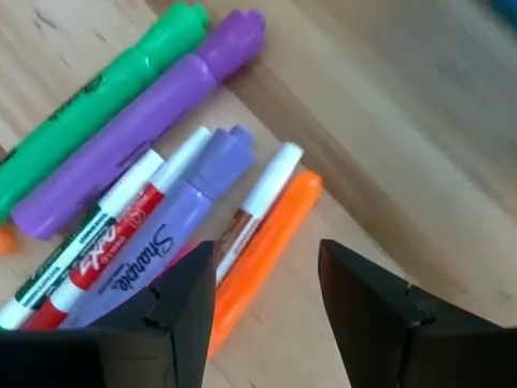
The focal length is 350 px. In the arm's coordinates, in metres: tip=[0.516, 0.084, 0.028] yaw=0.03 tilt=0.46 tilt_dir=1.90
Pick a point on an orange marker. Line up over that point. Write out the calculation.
Orange marker: at (257, 259)
Going straight down, the gripper lands at: (276, 246)
Gap right in the picture ≈ -0.007 m
Gap up in the picture ≈ -0.005 m
Picture right, in the arm's axes = (cos(yaw), sin(yaw)) = (cos(0.03), sin(0.03)) = (1.000, 0.030)
Picture up, in the arm's axes = (-sin(yaw), cos(yaw)) = (-0.030, 1.000)
Move = gap right × picture right + gap up × picture up = -0.007 × (1.000, 0.030) + (-0.005) × (-0.030, 1.000) = (-0.007, -0.005) m
Target = tip + move = (0.516, 0.084) + (-0.007, -0.005) = (0.509, 0.079) m
Distance to move = √((-0.007)² + (-0.005)²) = 0.009 m
Already lined up (within 0.02 m)? 0.009 < 0.02, so yes
